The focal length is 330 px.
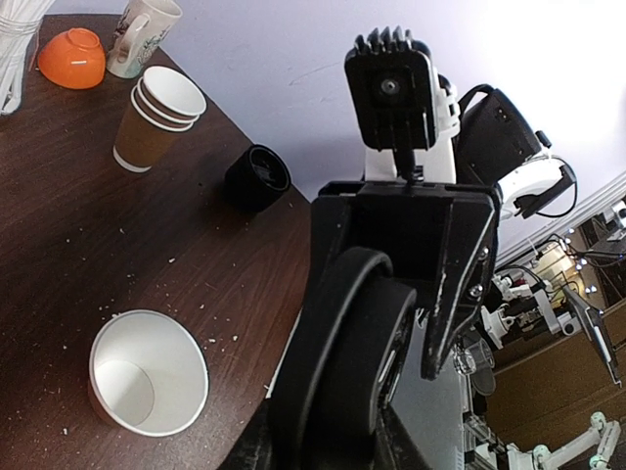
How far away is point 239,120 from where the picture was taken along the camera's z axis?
0.690m

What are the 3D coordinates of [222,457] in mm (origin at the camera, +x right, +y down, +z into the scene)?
(-98, 208, 266)

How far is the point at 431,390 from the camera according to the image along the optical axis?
0.643 m

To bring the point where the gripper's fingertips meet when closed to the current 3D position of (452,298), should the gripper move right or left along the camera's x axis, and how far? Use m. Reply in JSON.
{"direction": "right", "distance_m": 0.047}

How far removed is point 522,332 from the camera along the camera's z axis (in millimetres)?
2748

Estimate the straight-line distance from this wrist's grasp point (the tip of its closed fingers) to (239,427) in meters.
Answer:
0.264

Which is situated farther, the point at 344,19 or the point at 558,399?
the point at 558,399

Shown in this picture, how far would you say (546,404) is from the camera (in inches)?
81.71

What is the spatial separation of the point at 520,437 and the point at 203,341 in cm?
282.5

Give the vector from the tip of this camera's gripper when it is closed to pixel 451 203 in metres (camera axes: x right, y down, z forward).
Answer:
(0.060, -0.072, 0.053)

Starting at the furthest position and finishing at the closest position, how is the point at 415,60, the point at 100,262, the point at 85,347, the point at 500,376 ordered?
the point at 500,376 > the point at 100,262 > the point at 85,347 > the point at 415,60

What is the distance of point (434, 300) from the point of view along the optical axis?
11.4 cm

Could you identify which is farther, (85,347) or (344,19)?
(344,19)

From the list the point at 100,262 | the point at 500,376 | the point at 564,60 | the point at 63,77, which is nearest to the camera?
the point at 100,262

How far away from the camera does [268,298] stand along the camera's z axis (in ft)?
1.464

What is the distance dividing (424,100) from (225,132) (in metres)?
0.541

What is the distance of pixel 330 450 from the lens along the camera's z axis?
64mm

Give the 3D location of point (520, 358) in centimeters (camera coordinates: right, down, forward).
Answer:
(189.8, 109.2, 263.1)

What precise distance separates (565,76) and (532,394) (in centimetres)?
275.8

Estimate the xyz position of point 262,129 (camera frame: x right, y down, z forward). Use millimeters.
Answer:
(-132, -253, 689)

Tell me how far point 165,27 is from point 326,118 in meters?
0.365

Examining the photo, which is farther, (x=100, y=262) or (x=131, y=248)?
(x=131, y=248)

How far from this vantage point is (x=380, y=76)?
12.1 cm

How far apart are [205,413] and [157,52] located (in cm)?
67.1

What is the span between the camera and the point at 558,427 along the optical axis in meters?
1.854

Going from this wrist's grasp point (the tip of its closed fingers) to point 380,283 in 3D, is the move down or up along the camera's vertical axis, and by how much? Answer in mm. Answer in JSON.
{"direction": "up", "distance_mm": 42}

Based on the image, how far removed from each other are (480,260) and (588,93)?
661 millimetres
